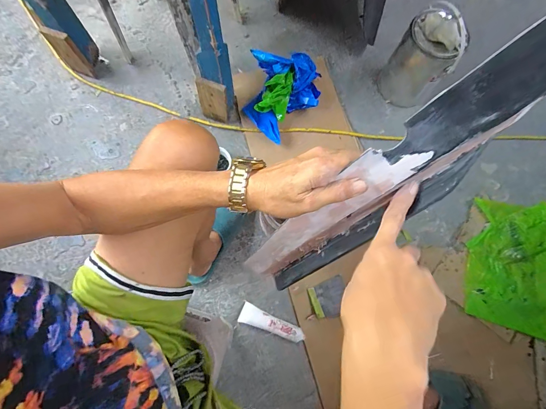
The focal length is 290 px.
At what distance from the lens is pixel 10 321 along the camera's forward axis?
26.4cm

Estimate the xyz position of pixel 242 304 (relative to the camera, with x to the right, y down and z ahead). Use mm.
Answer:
(-79, 262, 759)

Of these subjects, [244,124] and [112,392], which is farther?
[244,124]

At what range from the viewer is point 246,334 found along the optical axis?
74.5 centimetres

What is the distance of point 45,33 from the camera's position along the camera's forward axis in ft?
2.587

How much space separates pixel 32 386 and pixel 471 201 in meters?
1.013

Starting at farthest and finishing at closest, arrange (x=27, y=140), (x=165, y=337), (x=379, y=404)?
1. (x=27, y=140)
2. (x=165, y=337)
3. (x=379, y=404)

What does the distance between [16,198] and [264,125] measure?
672 millimetres

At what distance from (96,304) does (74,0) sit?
1149mm

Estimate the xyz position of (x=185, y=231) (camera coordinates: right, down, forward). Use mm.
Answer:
(-134, 41, 445)

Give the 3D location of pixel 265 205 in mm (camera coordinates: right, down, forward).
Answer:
(-7, 1, 294)

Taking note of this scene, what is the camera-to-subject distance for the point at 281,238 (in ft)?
1.128

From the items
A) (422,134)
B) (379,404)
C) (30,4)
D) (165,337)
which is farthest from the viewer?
(30,4)

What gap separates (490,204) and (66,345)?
103.5 centimetres

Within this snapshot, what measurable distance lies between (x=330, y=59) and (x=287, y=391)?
101.3 cm

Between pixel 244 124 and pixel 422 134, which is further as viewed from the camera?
pixel 244 124

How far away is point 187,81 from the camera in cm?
93.6

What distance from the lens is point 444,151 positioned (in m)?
0.261

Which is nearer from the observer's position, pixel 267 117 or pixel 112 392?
pixel 112 392

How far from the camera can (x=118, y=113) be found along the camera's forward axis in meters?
0.899

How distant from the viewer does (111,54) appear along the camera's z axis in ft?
3.163

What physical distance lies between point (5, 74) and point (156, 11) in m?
0.524

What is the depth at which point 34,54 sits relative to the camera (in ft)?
3.086
